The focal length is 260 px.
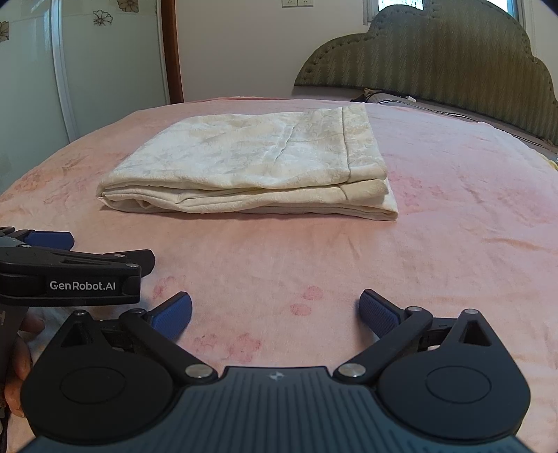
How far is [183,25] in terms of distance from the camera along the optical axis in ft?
3.67

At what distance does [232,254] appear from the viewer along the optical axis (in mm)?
180

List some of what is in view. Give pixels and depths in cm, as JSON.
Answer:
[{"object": "pale wardrobe door", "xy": [87, 70], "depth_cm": 71.7}]

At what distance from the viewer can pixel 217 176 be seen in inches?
8.08

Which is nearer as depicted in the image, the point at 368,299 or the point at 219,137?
the point at 368,299

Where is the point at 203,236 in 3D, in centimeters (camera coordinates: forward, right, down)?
(19.5, -5.6, 0.2)

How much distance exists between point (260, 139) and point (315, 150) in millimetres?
72

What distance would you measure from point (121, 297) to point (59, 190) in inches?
12.24

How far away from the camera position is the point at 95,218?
0.719 feet

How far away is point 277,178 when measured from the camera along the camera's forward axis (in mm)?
212

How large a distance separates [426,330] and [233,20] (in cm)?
161.6

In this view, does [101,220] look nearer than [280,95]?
Yes

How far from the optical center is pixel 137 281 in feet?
0.38

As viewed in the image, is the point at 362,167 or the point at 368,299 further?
the point at 362,167

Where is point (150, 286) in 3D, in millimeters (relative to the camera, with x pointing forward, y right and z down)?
(156, -83, 35)

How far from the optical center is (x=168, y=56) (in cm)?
121.7

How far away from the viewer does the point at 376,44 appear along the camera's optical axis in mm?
1011

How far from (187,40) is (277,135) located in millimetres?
1466
